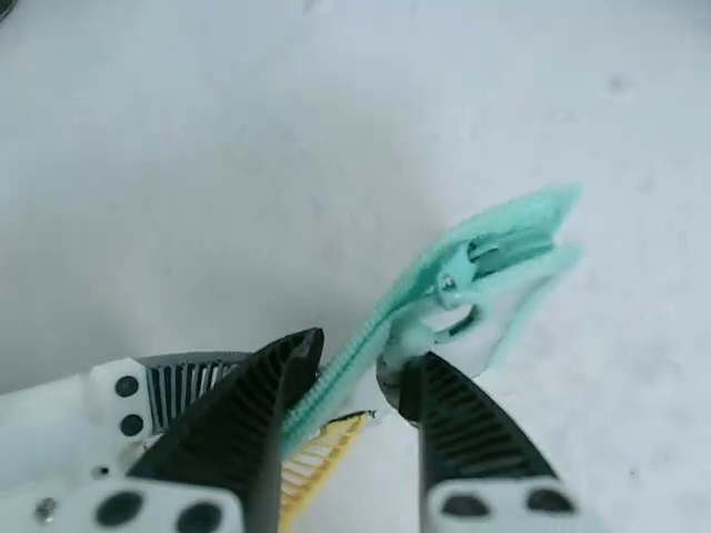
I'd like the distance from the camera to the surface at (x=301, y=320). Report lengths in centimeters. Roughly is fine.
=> 30
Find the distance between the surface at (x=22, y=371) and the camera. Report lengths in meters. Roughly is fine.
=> 0.31
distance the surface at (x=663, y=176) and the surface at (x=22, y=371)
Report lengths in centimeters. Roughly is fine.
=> 41
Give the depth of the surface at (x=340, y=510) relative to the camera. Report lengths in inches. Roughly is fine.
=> 11
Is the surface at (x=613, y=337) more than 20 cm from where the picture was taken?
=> Yes.
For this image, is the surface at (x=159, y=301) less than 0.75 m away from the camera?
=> Yes.
